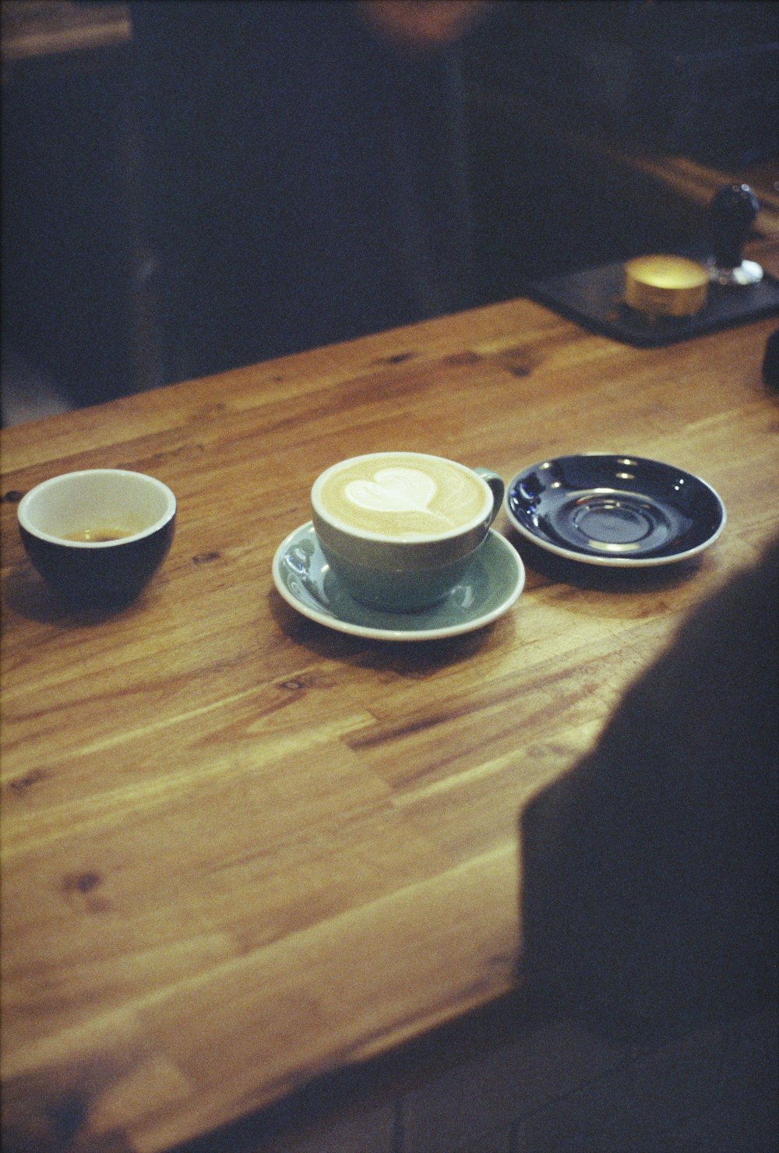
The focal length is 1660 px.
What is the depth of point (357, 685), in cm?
91.8
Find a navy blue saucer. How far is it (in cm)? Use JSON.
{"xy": [615, 509], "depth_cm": 106.5}
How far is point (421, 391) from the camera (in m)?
1.246
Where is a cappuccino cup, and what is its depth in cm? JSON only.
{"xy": [403, 526], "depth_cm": 94.1}
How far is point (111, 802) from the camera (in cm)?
84.7
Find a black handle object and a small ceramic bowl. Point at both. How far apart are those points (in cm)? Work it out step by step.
Black handle object: at (731, 223), depth ≈ 140.7 cm
Small ceramic bowl: at (98, 533), depth ≈ 101.8 cm
Offset in the image plane ≈ 54.2 cm
Depth offset = 140.7 - 101.8 = 38.9 cm
Distance = √(offset in the image plane² + depth offset²) = √(54.2² + 38.9²) = 66.7 cm
